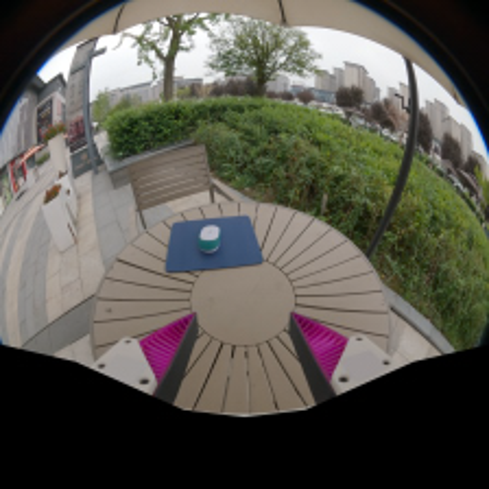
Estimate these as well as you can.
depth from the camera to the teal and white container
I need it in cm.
~50.2 centimeters

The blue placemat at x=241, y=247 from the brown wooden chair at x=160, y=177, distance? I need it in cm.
~71.5 centimeters

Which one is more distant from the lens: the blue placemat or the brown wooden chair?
The brown wooden chair

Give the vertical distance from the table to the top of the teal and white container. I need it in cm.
~4.0 centimeters

